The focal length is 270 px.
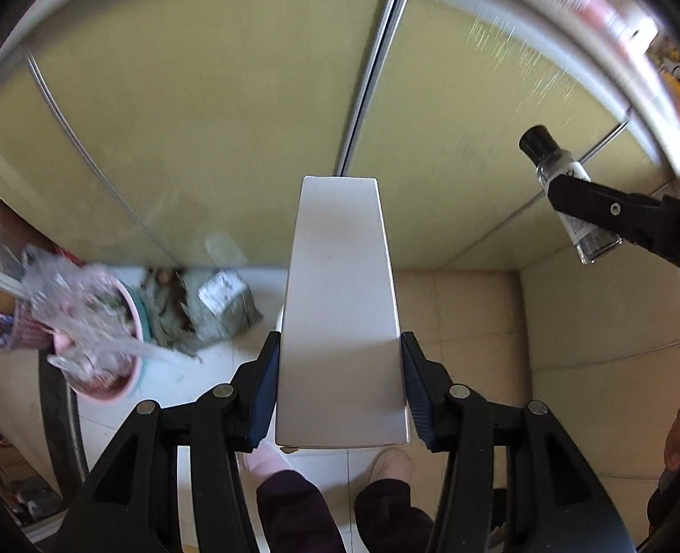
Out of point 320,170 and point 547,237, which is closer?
point 320,170

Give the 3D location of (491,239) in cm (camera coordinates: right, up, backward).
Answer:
(34.2, 8.3, -54.7)

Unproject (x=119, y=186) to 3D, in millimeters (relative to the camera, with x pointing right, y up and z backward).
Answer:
(-323, 129, -286)

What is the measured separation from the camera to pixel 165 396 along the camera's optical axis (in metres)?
0.55

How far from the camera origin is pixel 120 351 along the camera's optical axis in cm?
39.8

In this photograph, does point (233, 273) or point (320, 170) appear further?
point (233, 273)

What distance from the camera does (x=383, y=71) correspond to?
0.607 feet

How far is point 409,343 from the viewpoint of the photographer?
0.327 ft

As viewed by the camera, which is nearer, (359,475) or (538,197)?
(538,197)

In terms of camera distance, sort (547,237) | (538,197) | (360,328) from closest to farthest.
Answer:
(360,328) → (538,197) → (547,237)

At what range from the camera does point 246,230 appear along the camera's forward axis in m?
0.47

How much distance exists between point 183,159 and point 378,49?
250 mm

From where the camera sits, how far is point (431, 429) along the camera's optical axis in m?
0.07

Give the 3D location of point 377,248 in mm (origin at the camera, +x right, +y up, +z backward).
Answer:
(18, 13, -128)

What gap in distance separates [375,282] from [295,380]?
53 millimetres

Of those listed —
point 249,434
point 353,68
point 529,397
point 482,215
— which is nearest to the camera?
point 249,434

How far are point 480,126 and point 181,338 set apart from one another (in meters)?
0.69

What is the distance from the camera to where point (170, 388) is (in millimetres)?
563

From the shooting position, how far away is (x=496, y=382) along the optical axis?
0.69m

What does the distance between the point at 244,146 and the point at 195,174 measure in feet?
0.29

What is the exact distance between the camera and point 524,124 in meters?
0.22

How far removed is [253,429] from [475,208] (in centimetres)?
47.3

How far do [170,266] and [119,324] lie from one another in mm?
203
